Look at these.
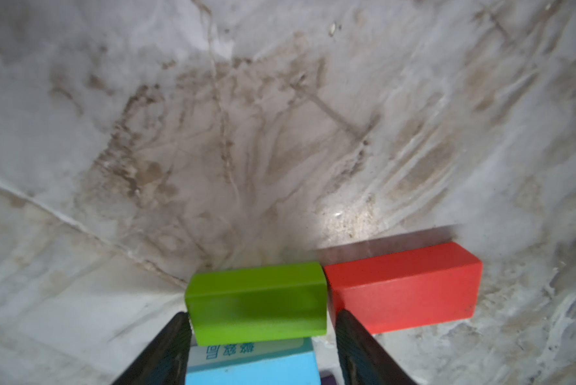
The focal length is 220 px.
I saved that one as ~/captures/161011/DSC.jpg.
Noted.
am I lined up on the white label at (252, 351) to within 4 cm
yes

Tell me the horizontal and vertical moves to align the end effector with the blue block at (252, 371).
Correction is 0.5 cm left and 3.2 cm down.

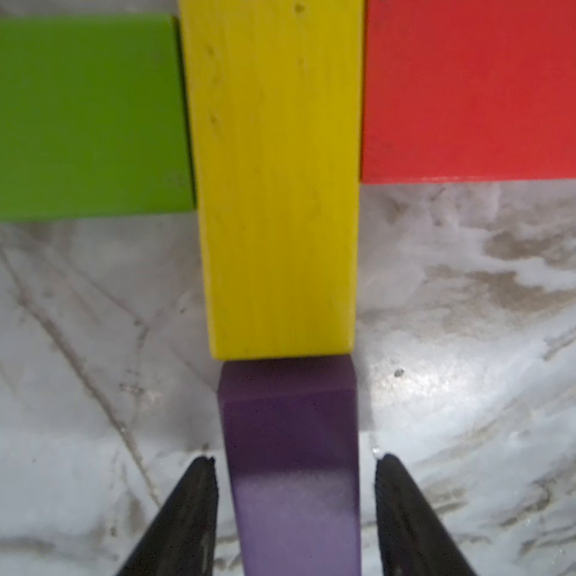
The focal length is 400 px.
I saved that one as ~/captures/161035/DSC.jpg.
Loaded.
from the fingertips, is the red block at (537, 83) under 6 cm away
no

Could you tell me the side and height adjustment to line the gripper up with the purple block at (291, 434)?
The offset is 0.1 cm left and 1.8 cm up.

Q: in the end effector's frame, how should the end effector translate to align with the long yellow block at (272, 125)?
0.4 cm left and 7.5 cm up in the tool frame.

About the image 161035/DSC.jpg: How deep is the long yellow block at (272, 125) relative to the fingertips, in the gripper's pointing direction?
0.5 cm forward.

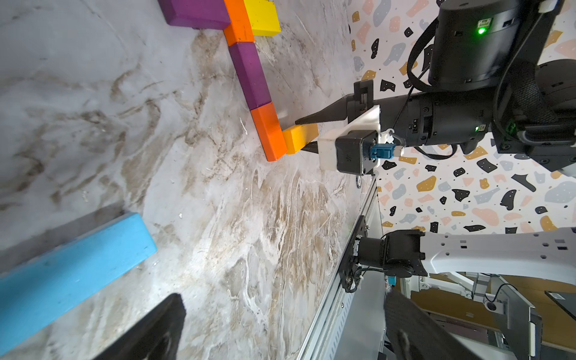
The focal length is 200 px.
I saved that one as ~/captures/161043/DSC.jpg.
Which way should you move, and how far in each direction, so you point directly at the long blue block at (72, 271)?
That's 11.0 cm left and 0.4 cm up.

